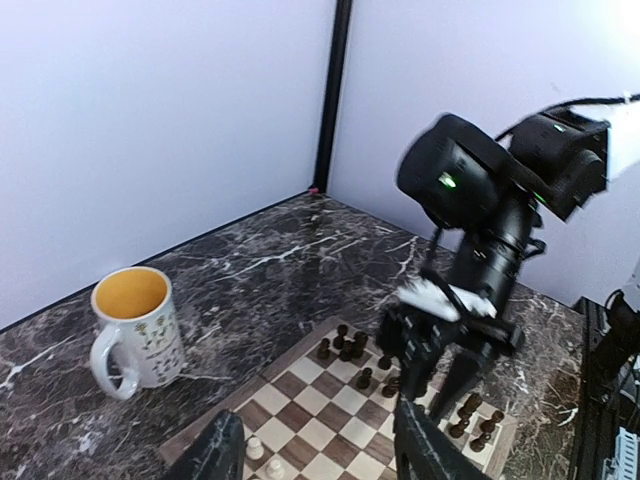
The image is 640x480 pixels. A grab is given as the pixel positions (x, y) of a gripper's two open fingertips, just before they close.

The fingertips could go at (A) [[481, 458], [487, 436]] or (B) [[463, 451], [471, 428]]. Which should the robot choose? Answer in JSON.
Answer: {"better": "A", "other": "slips"}

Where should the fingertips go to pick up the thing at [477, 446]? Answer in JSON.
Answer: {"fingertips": [[476, 429], [481, 459]]}

